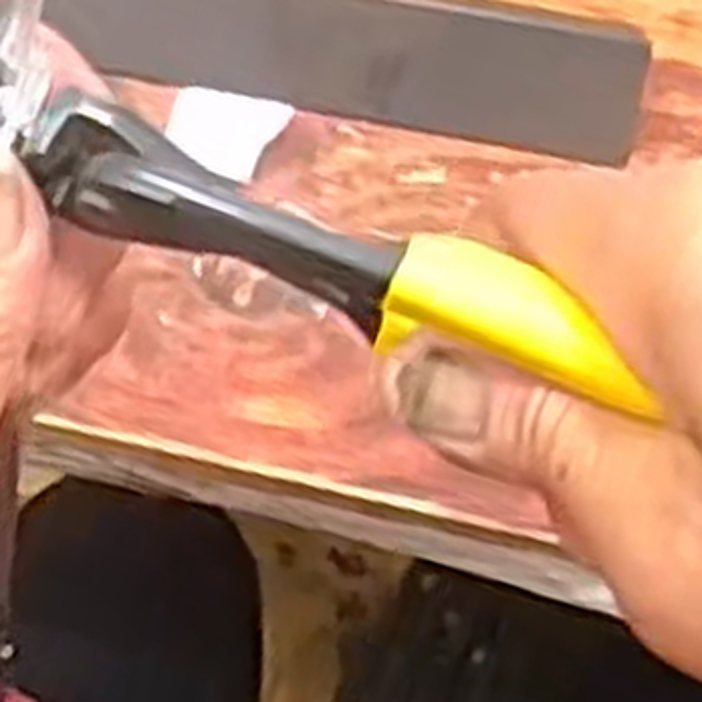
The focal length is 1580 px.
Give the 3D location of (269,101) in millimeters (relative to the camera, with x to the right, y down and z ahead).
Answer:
(-25, -76, 481)

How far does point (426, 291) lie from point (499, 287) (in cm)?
1.0

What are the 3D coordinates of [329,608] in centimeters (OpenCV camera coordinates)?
(-1.6, 17.3, 110.2)

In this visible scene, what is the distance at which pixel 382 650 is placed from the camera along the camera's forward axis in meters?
1.106

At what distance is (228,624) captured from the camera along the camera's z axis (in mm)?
700

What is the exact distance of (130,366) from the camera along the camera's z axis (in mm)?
443

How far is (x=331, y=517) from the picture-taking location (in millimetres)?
463

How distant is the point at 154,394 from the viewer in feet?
1.451

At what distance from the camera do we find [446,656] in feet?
3.633

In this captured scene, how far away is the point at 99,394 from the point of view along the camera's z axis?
43.9 centimetres

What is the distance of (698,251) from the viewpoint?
0.678 ft

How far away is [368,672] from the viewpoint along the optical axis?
1101mm

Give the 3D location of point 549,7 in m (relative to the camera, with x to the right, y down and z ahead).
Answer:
(0.064, -0.110, 0.506)
